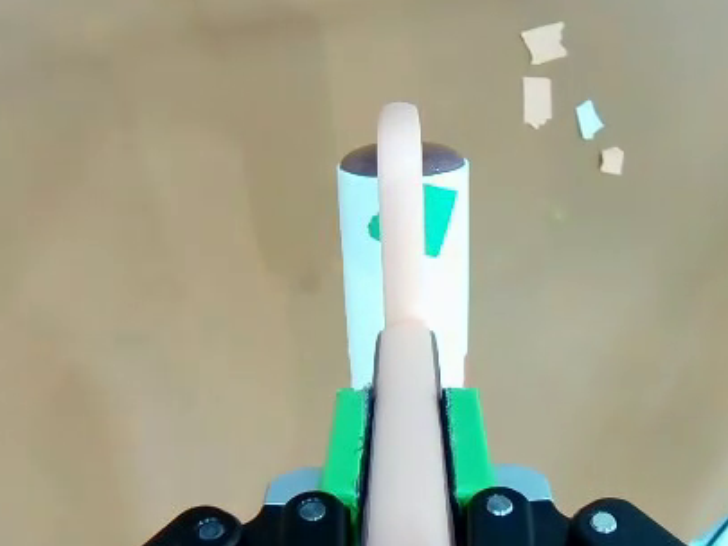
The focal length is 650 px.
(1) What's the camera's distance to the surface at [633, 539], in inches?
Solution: Approximately 3.7 in.
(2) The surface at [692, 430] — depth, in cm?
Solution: The camera is 51.3 cm from the surface at [692, 430].
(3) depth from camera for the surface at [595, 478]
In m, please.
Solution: 0.458 m from the camera.
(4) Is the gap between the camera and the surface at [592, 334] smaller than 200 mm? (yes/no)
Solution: no
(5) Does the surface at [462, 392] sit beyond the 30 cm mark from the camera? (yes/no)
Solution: no
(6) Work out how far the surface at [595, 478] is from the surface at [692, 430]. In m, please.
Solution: 0.126 m
